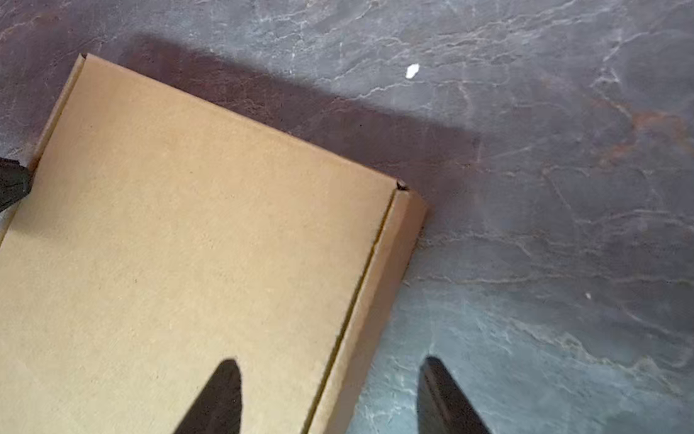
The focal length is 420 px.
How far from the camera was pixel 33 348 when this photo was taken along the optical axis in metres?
0.193

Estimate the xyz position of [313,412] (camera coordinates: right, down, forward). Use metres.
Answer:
(-0.011, 0.054, 0.140)

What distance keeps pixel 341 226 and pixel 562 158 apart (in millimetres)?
97

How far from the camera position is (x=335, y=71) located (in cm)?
21.2

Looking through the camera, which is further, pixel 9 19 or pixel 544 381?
pixel 9 19

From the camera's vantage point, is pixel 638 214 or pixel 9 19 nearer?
pixel 638 214

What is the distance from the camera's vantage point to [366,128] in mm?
203

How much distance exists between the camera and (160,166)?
18.3 cm

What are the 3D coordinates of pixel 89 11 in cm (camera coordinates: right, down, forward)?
(-19.1, -14.2, 28.4)

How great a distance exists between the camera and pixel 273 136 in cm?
15.8

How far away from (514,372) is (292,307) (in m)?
0.090

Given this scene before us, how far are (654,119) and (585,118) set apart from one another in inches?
0.89

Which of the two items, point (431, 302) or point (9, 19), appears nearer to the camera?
point (431, 302)

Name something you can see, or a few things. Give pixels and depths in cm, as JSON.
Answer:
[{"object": "paper box", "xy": [170, 265], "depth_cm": 17.0}, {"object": "tabletop", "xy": [642, 103], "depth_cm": 16.7}]

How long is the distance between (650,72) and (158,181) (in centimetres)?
20.6

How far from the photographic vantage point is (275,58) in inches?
8.89

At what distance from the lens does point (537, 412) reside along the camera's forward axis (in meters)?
0.172

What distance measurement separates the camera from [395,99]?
0.200 m
